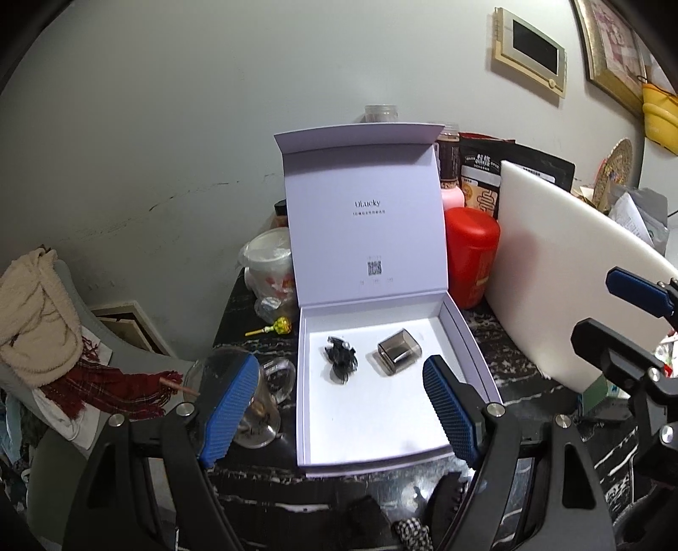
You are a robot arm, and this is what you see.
### Assess if the spot at pixel 499,103 is at a larger distance from the camera than the white lidded cardboard box seen at 474,352. Write 1 for yes and 0 for no.
1

### Find the distance between the smoky translucent cube seen at 398,352 and the camera. Use millimetres. Just the number.
323

### Which is at a greater distance from the camera, the spot at pixel 318,478 or the spot at pixel 543,159?
spot at pixel 543,159

### Tell me how far into the scene the spot at pixel 541,248 sits, measured from the camera. Use millimetres. Just the number.
260

### Can you measure the spot at pixel 490,132 to the smoky translucent cube seen at 398,352? Use millimetres. Just the number.
496

### Guess how far the spot at pixel 490,132 is from the lens. Use millimetres. Just the number.
418

### which is nearer, the spot at pixel 173,224 or the spot at pixel 177,396
spot at pixel 173,224

